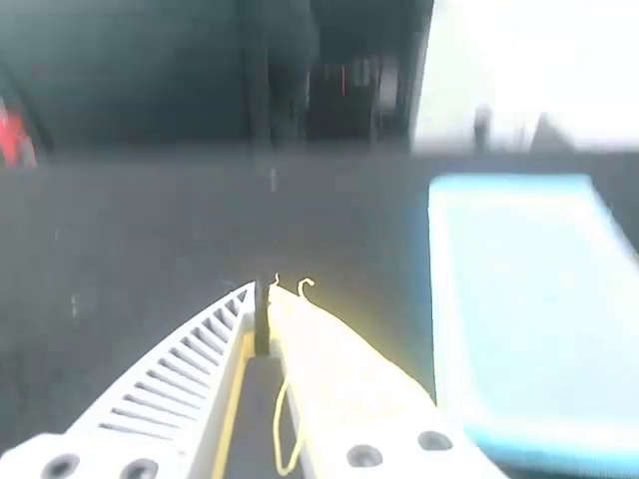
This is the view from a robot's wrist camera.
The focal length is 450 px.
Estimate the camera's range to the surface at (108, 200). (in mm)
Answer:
~448 mm
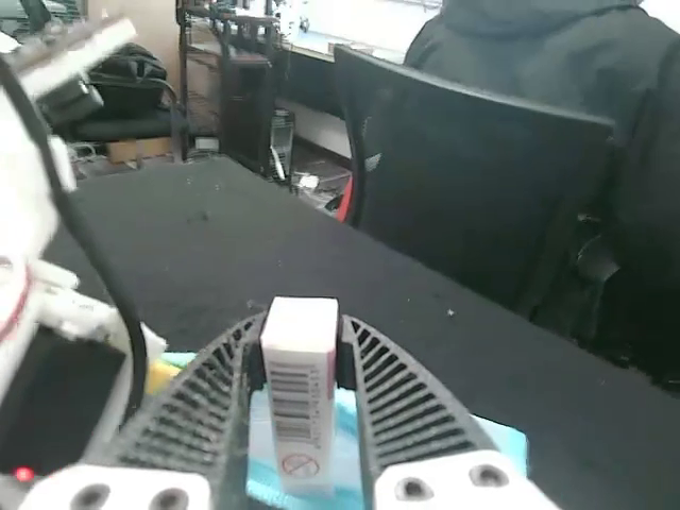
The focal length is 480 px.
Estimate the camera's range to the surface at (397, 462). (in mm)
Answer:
~83 mm
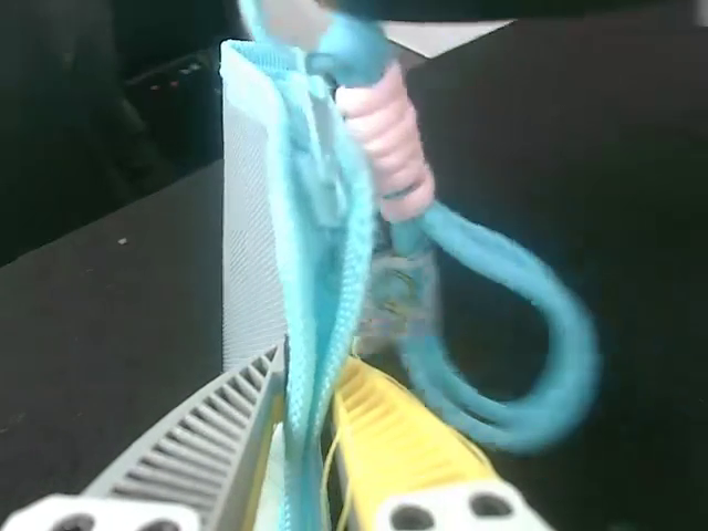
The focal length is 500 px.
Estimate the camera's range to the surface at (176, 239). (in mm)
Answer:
~433 mm
